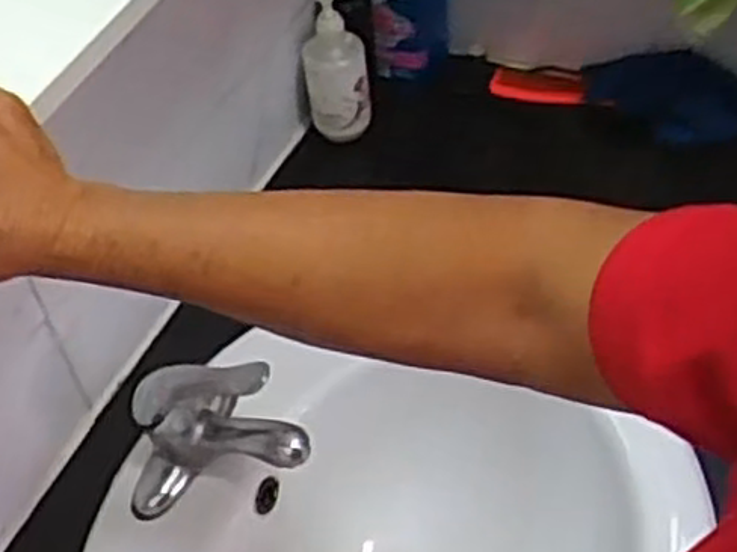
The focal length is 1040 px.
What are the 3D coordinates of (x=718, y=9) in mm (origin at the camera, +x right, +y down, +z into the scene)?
(286, -218, 854)

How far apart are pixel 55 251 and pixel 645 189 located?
73.7cm

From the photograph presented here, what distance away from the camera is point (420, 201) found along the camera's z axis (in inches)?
17.99

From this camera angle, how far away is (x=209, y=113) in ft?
3.214

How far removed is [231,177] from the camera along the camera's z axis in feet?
3.387

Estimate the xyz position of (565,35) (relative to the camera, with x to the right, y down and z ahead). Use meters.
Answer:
(0.210, -0.256, 1.108)

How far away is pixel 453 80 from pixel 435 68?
2.6 centimetres

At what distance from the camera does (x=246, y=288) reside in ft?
1.482

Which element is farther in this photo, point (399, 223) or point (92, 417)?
point (92, 417)

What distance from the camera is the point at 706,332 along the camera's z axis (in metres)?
0.358

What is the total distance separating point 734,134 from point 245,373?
0.573 m

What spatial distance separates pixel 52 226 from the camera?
0.459m

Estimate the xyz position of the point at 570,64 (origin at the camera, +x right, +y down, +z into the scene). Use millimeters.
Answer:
(218, -230, 1129)

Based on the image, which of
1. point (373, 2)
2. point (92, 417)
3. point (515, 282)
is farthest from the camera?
point (373, 2)

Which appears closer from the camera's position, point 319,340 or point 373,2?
point 319,340

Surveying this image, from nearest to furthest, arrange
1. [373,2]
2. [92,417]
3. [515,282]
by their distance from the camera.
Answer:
1. [515,282]
2. [92,417]
3. [373,2]

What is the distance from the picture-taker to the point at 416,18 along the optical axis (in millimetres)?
1067

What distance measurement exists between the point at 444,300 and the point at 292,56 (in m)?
0.608

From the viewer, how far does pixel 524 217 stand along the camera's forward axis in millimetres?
442

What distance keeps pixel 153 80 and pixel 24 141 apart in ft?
1.495

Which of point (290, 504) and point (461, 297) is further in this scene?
point (290, 504)

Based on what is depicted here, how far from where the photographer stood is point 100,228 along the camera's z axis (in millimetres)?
459

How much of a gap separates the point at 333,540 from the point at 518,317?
1.729ft
